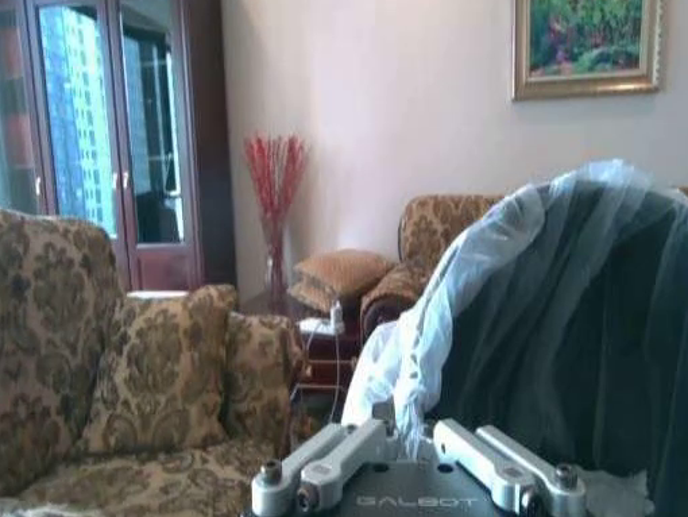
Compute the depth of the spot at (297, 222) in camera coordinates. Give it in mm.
Roughly 2887 mm.
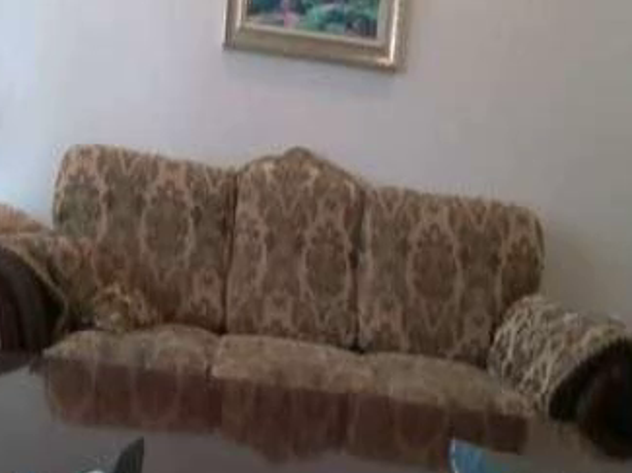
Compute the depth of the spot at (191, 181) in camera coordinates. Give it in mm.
Roughly 2608 mm.
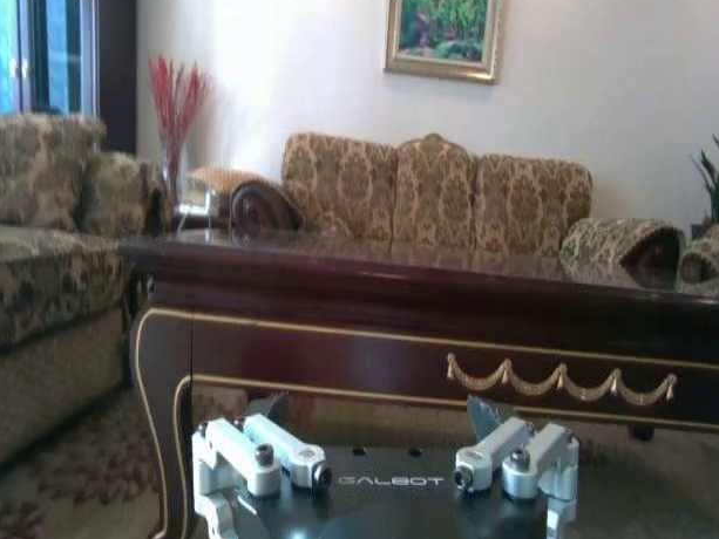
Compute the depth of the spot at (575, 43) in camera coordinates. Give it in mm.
Roughly 2730 mm.
